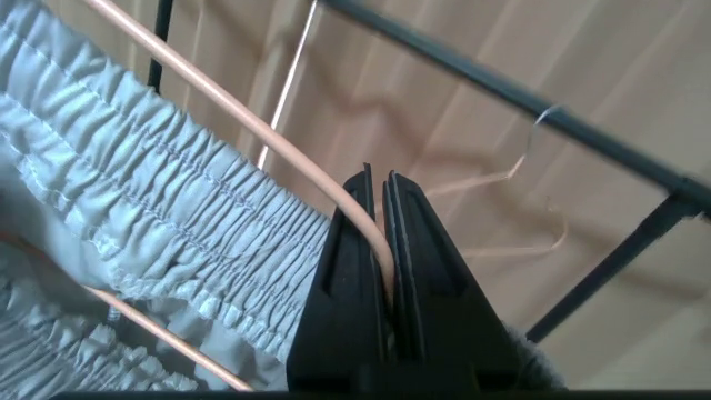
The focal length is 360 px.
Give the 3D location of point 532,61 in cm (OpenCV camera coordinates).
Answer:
(26.5, -20.4, 52.8)

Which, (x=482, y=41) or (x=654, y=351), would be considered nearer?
(x=482, y=41)

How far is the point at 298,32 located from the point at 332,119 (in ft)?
0.527

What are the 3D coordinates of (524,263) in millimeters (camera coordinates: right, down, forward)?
(326, 118, 683)

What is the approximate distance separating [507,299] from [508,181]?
0.264m

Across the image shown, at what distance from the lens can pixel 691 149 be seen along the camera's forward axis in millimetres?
499

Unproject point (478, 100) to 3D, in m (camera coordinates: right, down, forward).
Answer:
(0.197, -0.157, 0.565)

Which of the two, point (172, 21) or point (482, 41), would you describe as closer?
point (482, 41)

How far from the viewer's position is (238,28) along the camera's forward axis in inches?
25.93

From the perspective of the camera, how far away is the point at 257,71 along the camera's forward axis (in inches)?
27.25

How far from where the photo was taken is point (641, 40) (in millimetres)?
467

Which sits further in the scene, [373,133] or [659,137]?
[373,133]

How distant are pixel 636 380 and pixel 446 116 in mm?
670

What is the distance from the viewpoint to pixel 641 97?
1.611ft

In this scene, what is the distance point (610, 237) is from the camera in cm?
60.3

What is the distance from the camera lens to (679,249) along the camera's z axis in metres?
0.580

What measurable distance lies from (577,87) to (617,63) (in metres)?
0.052

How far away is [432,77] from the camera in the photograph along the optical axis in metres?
0.579

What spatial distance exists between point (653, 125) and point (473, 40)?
277mm

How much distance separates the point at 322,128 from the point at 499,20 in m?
0.343

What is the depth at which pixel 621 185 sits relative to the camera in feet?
1.829
